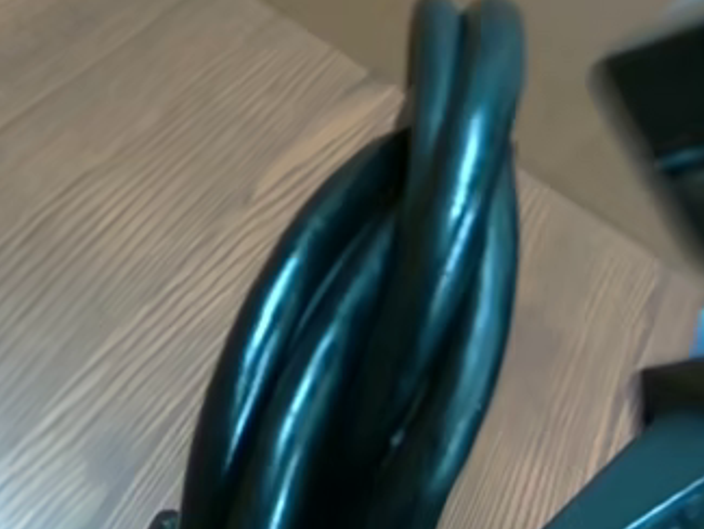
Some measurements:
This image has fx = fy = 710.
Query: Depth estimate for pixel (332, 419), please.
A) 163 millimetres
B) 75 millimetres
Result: B)
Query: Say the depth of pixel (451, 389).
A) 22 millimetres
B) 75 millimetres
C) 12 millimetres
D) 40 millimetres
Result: B)
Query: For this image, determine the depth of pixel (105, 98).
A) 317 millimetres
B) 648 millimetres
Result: B)
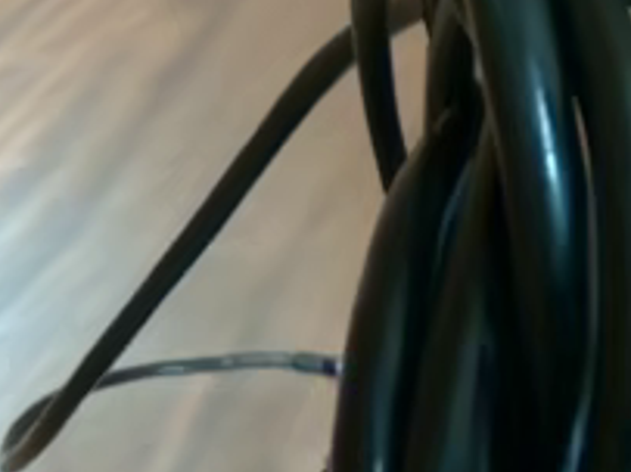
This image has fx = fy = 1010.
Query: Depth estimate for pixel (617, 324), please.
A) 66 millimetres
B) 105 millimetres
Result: A)
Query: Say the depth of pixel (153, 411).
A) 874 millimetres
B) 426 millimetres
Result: B)
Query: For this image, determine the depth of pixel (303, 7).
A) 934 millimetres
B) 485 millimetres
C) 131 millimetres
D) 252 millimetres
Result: B)
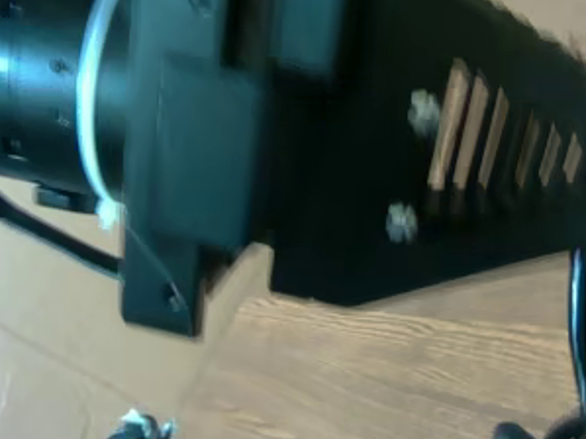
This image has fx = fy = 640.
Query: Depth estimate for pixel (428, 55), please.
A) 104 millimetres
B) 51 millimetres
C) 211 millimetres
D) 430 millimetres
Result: A)
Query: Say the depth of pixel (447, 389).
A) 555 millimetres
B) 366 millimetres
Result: A)
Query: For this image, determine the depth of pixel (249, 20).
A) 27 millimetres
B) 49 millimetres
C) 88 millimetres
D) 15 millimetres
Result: C)
